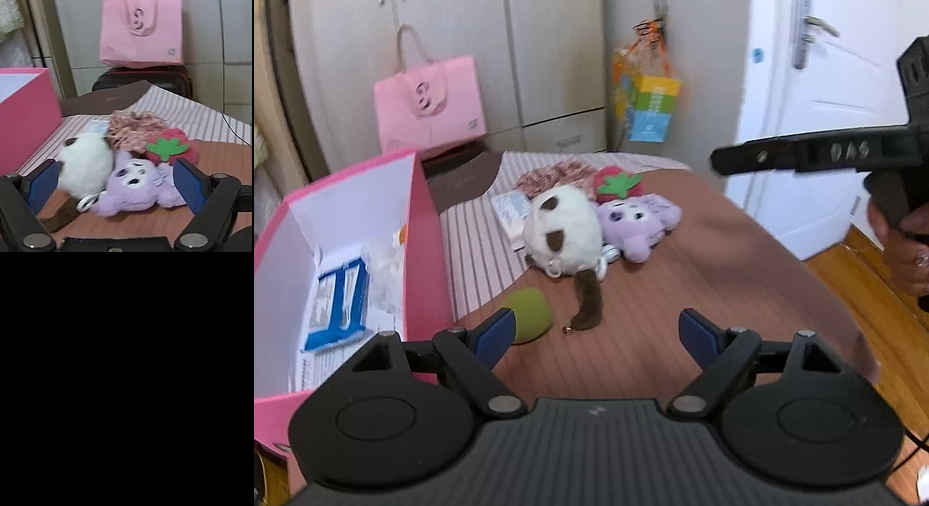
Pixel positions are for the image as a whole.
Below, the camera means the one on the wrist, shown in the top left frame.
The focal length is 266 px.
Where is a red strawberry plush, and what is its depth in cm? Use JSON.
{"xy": [170, 144], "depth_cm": 32.8}
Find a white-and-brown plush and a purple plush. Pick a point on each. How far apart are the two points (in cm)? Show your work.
White-and-brown plush: pixel (88, 164), depth ≈ 29.4 cm
Purple plush: pixel (139, 189), depth ≈ 26.8 cm
Offset in the image plane ≈ 6.0 cm
Depth offset = 29.4 − 26.8 = 2.6 cm
Distance = √(offset in the image plane² + depth offset²) = √(6.0² + 2.6²) = 6.5 cm
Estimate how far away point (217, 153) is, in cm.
34.9
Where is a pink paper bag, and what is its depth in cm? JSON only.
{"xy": [142, 30], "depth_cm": 93.1}
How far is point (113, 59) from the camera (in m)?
0.983
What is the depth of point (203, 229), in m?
0.063
